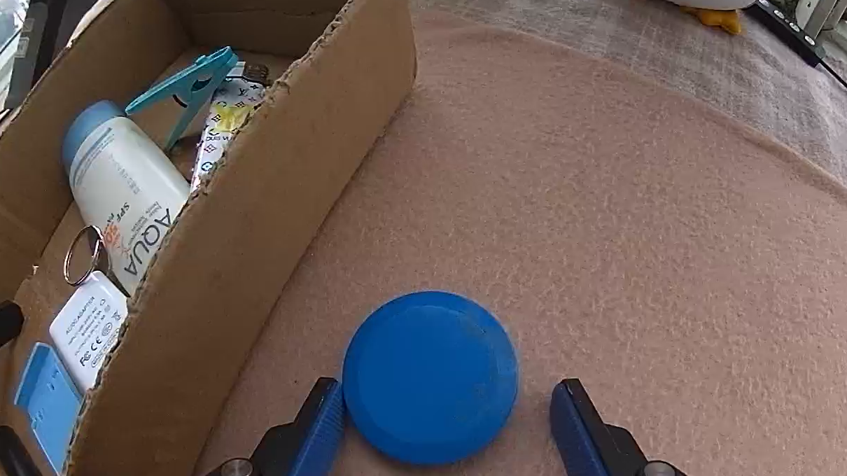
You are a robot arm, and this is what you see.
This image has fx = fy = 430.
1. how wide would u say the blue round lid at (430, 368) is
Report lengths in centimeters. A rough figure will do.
Something like 5 cm.
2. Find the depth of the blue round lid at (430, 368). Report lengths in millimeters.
114 mm from the camera.
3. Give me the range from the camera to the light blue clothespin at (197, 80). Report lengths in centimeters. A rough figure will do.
Around 14 cm.
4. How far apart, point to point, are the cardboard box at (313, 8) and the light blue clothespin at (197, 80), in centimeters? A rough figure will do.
Best guess: 6 cm.
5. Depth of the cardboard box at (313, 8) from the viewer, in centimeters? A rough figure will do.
I'd estimate 15 cm.
